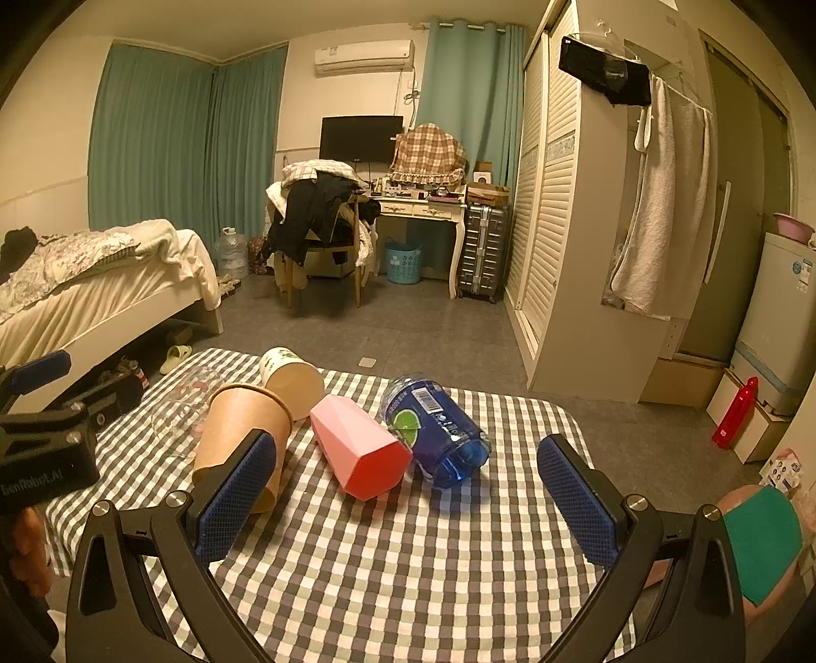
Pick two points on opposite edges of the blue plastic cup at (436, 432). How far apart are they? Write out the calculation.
Physical size ~ 12.1 cm
Opposite edges: (394, 380), (472, 477)
Apparent size = sqrt((472 - 394)**2 + (477 - 380)**2) = 124 px
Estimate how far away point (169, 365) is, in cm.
116.1
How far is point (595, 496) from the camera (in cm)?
6.9
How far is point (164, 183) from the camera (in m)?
2.039
